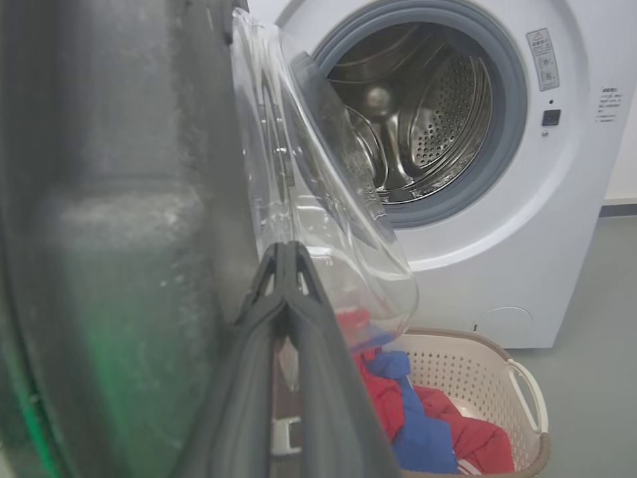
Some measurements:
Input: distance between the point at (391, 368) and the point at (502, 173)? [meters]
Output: 0.363 meters.
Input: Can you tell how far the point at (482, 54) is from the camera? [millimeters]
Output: 450 millimeters.
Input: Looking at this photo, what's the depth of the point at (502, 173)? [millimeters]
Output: 522 millimeters.
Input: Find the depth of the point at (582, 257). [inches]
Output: 22.0 inches.
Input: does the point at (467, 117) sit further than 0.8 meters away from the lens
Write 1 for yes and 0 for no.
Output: 0
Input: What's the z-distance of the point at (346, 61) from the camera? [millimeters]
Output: 468 millimeters.
